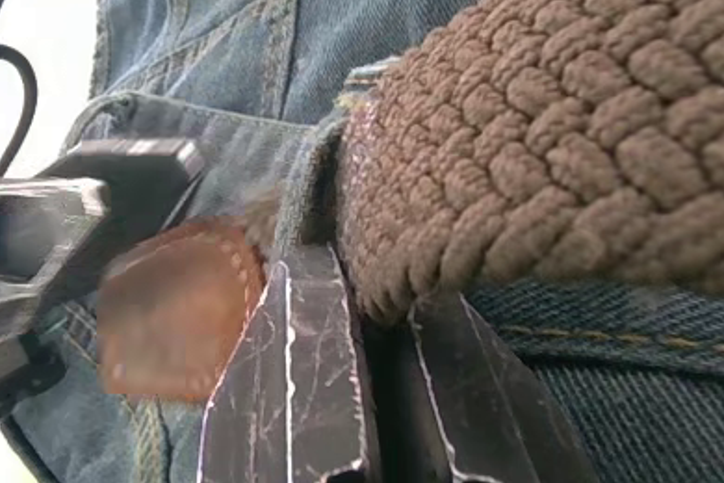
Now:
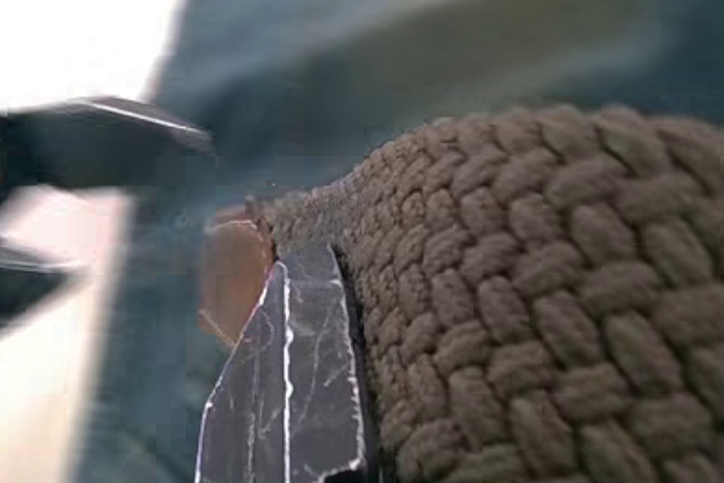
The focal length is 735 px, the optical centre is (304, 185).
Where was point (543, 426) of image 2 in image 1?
on the gripper
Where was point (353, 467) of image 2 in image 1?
on the gripper
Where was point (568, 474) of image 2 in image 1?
on the gripper
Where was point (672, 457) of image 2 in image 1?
on the gripper
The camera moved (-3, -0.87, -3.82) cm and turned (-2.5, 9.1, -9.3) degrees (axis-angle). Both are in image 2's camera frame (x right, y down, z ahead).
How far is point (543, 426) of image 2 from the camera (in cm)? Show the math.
In image 1: it moves with the camera, so can't triangulate
Depth ≈ 5.7 cm
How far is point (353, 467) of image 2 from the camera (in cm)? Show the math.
In image 1: it moves with the camera, so can't triangulate
Depth ≈ 5.8 cm
